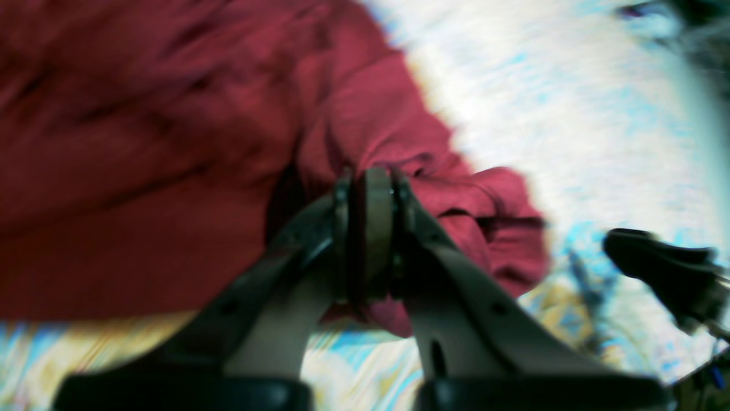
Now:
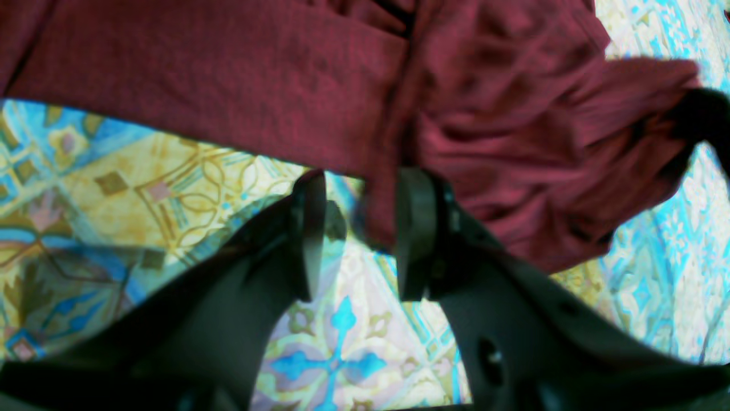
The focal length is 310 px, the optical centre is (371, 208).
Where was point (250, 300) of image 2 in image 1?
on the gripper
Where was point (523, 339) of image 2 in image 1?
on the gripper
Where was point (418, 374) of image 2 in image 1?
out of view
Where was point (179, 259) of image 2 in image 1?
out of view
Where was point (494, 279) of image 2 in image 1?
on the gripper
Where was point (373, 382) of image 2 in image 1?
out of view
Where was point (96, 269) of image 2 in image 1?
out of view
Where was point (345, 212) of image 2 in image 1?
hidden
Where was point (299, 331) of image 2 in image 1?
out of view
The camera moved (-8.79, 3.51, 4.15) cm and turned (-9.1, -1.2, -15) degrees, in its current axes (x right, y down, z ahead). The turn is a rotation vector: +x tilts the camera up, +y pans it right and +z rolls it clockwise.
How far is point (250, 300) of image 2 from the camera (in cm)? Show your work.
In image 1: it moves with the camera, so can't triangulate
Depth by eye ≈ 7.8 cm
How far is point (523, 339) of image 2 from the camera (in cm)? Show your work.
In image 1: it moves with the camera, so can't triangulate
Depth by eye ≈ 6.2 cm
